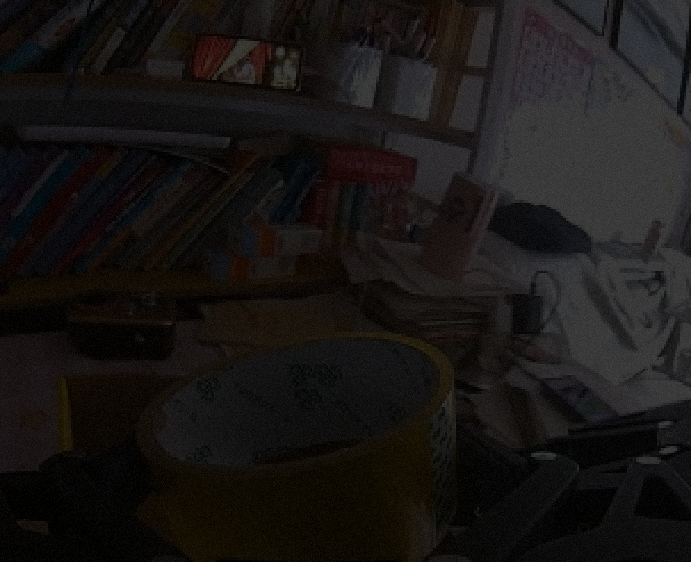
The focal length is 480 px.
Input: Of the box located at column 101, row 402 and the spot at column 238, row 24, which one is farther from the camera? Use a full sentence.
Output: Between the spot at column 238, row 24 and the box located at column 101, row 402, the more distant from the lens is the spot at column 238, row 24.
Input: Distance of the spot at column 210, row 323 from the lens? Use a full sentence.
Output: The estimated depth of the spot at column 210, row 323 from the camera is 648 mm.
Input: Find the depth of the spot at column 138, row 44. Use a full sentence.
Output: The range from the camera to the spot at column 138, row 44 is 560 mm.
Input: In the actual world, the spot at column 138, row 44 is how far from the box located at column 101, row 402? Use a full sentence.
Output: A straight line from the spot at column 138, row 44 to the box located at column 101, row 402 would be 499 mm long.
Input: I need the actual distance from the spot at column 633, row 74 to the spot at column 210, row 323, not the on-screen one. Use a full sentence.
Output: The Euclidean distance from the spot at column 633, row 74 to the spot at column 210, row 323 measures 2038 mm.
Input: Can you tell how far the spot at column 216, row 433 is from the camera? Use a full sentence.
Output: The distance from the camera to the spot at column 216, row 433 is 138 mm.
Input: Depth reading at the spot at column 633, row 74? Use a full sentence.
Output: The camera sees the spot at column 633, row 74 at a depth of 1687 mm.
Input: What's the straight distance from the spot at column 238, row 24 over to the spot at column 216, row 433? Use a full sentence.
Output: The distance from the spot at column 238, row 24 to the spot at column 216, row 433 is 653 mm.
